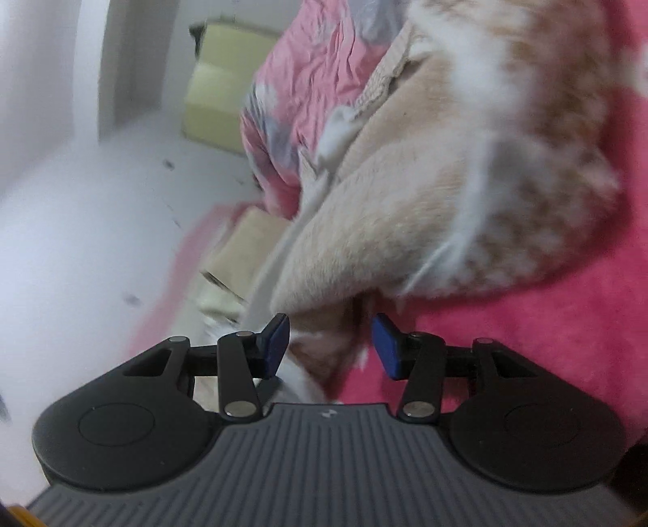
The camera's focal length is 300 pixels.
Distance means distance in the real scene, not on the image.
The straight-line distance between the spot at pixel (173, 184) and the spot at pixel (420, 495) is 2.33 meters.
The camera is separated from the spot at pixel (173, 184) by 1.98 meters.
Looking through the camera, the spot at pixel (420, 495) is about 0.03 meters away.
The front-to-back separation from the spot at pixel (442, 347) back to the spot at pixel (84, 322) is 1.03 meters.
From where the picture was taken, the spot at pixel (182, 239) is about 1.70 meters away.
